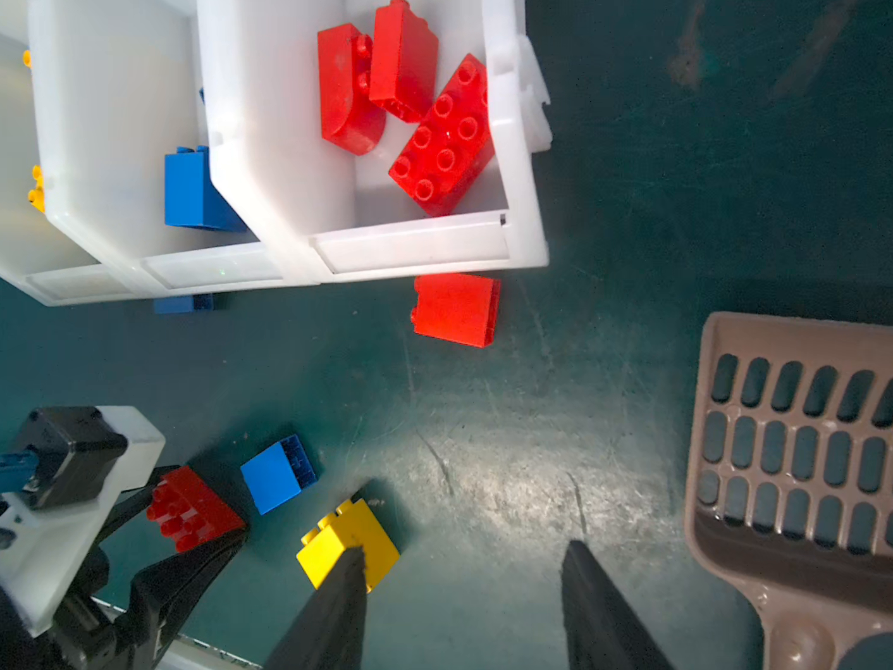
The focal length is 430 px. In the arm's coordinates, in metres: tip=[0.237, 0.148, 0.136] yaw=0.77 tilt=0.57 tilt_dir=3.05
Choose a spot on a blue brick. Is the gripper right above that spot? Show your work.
Blue brick: at (277, 472)
Going straight down, the gripper lands at: (547, 423)
Offset right in the image ~ -0.160 m
Offset up in the image ~ -0.040 m
Image right, in the arm's axes = (cos(yaw), sin(yaw)) = (cos(0.77), sin(0.77)) = (0.718, 0.696)
Image up, in the arm's axes = (-sin(yaw), cos(yaw)) = (-0.696, 0.718)
Move = offset right * image right + offset up * image up = -0.160 * (0.718, 0.696) + (-0.040) * (-0.696, 0.718) = (-0.087, -0.140) m
Target = tip + move = (0.237, 0.148) + (-0.087, -0.140) = (0.150, 0.008) m
Length of the move = sqrt((-0.087)**2 + (-0.140)**2) = 0.165 m
Lined up (within 0.02 m)? 0.165 >= 0.02, so no
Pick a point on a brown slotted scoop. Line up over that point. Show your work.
Brown slotted scoop: at (854, 424)
Going straight down, the gripper lands at: (547, 423)
Offset right in the image ~ 0.119 m
Offset up in the image ~ 0.012 m
Image right, in the arm's axes = (cos(yaw), sin(yaw)) = (cos(0.77), sin(0.77)) = (0.718, 0.696)
Image up, in the arm's axes = (-sin(yaw), cos(yaw)) = (-0.696, 0.718)
Move = offset right * image right + offset up * image up = 0.119 * (0.718, 0.696) + 0.012 * (-0.696, 0.718) = (0.077, 0.091) m
Target = tip + move = (0.237, 0.148) + (0.077, 0.091) = (0.314, 0.239) m
Length of the move = sqrt(0.077**2 + 0.091**2) = 0.119 m
Lined up before the move (within 0.02 m)? 0.119 >= 0.02, so no
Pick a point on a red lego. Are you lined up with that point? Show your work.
Red lego: at (454, 314)
Going straight down, the gripper lands at: (547, 423)
Offset right in the image ~ -0.044 m
Offset up in the image ~ 0.051 m
Image right, in the arm's axes = (cos(yaw), sin(yaw)) = (cos(0.77), sin(0.77)) = (0.718, 0.696)
Image up, in the arm's axes = (-sin(yaw), cos(yaw)) = (-0.696, 0.718)
Move = offset right * image right + offset up * image up = -0.044 * (0.718, 0.696) + 0.051 * (-0.696, 0.718) = (-0.067, 0.006) m
Target = tip + move = (0.237, 0.148) + (-0.067, 0.006) = (0.170, 0.154) m
Length of the move = sqrt((-0.067)**2 + 0.006**2) = 0.067 m
Lined up (within 0.02 m)? 0.067 >= 0.02, so no
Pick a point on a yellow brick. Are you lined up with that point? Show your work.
Yellow brick: at (348, 527)
Going straight down, the gripper lands at: (547, 423)
Offset right in the image ~ -0.104 m
Offset up in the image ~ -0.058 m
Image right, in the arm's axes = (cos(yaw), sin(yaw)) = (cos(0.77), sin(0.77)) = (0.718, 0.696)
Image up, in the arm's axes = (-sin(yaw), cos(yaw)) = (-0.696, 0.718)
Move = offset right * image right + offset up * image up = -0.104 * (0.718, 0.696) + (-0.058) * (-0.696, 0.718) = (-0.034, -0.114) m
Target = tip + move = (0.237, 0.148) + (-0.034, -0.114) = (0.203, 0.034) m
Length of the move = sqrt((-0.034)**2 + (-0.114)**2) = 0.119 m
Lined up (within 0.02 m)? 0.119 >= 0.02, so no
